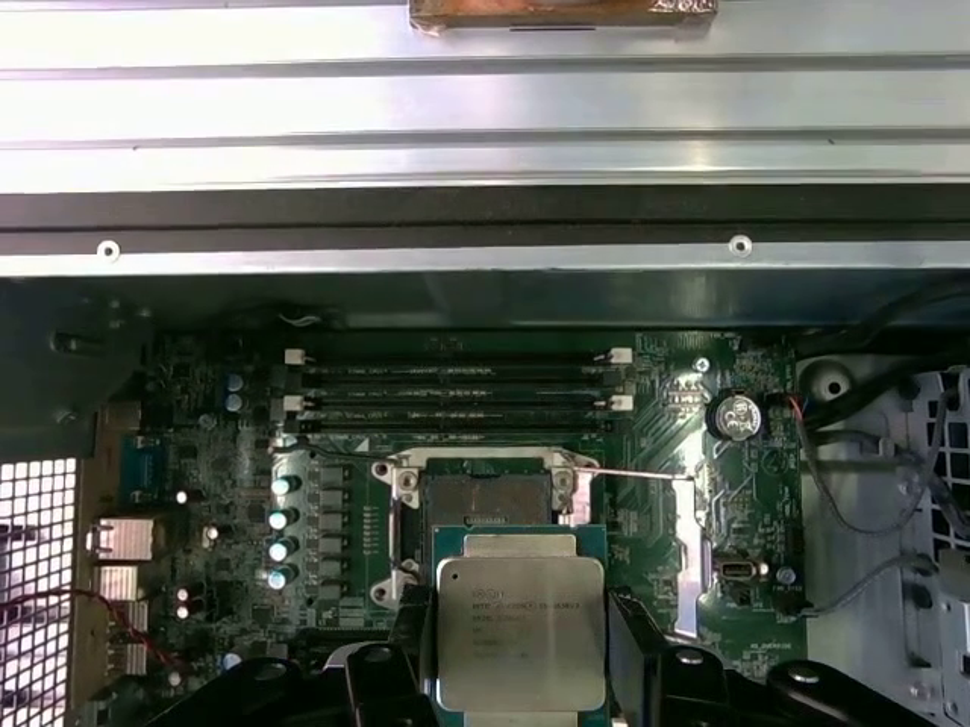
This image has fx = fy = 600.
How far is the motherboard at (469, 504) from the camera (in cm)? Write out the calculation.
Actual size ≈ 29.5 cm
Opposite edges: (121, 519), (800, 490)
Size in the image = √((800 - 121)² + (519 - 490)²) = 680 px
Depth = focal length × actual size / size in the image = 600 × 29.5 / 680 = 26.0 cm
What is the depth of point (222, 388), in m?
0.28
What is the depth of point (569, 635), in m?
0.14
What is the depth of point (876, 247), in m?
0.13
